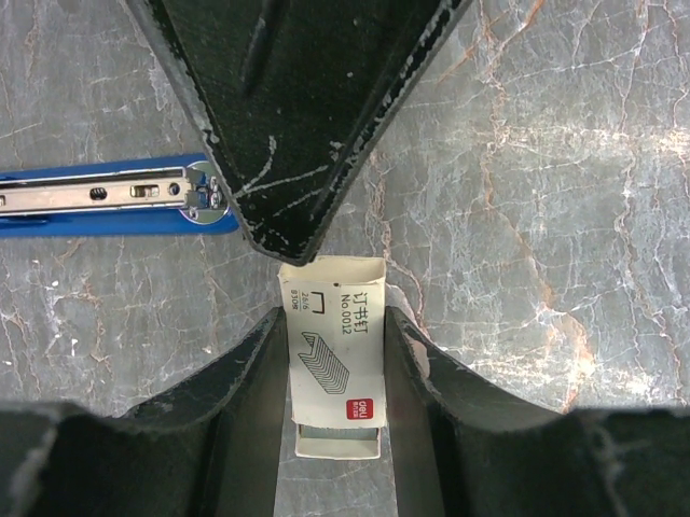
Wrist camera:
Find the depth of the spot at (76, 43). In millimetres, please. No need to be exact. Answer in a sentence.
In this image, the depth of the spot at (76, 43) is roughly 226 millimeters.

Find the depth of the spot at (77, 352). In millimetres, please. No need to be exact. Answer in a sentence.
In this image, the depth of the spot at (77, 352) is roughly 237 millimeters.

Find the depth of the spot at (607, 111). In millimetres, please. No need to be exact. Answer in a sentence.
In this image, the depth of the spot at (607, 111) is roughly 186 millimeters.

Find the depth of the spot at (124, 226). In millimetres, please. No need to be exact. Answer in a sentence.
In this image, the depth of the spot at (124, 226) is roughly 220 millimeters.

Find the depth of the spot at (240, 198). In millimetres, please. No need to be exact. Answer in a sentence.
In this image, the depth of the spot at (240, 198) is roughly 87 millimeters.

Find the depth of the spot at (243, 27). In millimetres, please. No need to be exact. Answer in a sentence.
In this image, the depth of the spot at (243, 27) is roughly 72 millimeters.

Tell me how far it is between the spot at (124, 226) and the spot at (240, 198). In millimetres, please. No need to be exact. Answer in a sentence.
The segment joining the spot at (124, 226) and the spot at (240, 198) has a length of 158 millimeters.

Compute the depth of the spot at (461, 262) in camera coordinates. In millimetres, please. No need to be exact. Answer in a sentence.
As far as I can tell, the spot at (461, 262) is 200 millimeters from the camera.

